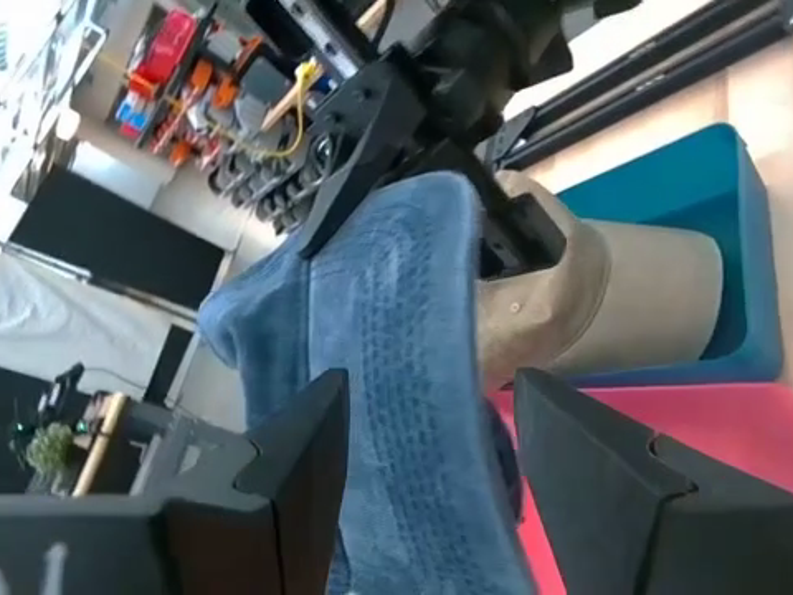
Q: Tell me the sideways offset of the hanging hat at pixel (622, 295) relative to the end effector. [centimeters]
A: 14.6 to the right
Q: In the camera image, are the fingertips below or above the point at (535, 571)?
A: above
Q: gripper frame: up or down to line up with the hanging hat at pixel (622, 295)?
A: down
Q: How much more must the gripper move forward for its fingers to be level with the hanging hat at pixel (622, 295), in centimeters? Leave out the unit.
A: 23.9
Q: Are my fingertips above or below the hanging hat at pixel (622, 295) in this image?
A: below
